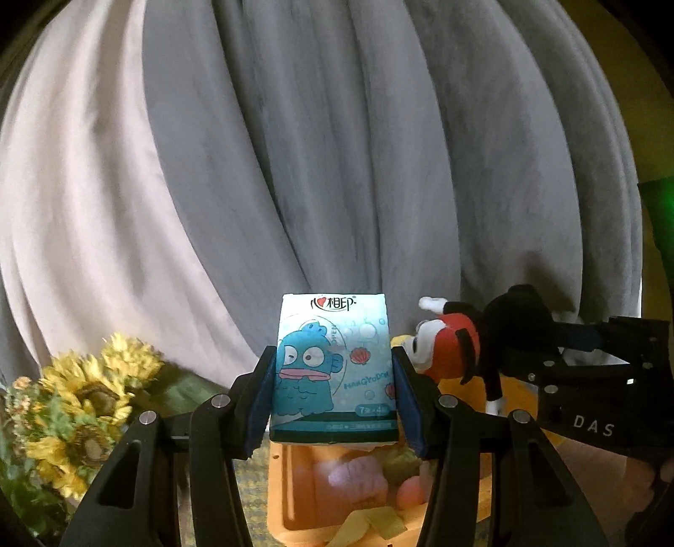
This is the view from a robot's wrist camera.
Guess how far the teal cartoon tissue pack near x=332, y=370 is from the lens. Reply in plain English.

Seen from the camera, the teal cartoon tissue pack near x=332, y=370 lies at a depth of 10.3 cm.

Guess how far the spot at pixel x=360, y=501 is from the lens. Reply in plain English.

Seen from the camera, the spot at pixel x=360, y=501 lies at a depth of 21.0 cm.

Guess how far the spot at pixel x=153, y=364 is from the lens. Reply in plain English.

Seen from the camera, the spot at pixel x=153, y=364 lies at a depth of 25.3 cm.

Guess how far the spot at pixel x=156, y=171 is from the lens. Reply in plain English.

Seen from the camera, the spot at pixel x=156, y=171 lies at a depth of 27.0 cm.

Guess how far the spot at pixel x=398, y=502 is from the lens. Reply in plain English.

Seen from the camera, the spot at pixel x=398, y=502 lies at a depth of 22.5 cm.

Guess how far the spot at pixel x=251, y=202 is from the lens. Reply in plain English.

Seen from the camera, the spot at pixel x=251, y=202 lies at a depth of 23.4 cm.

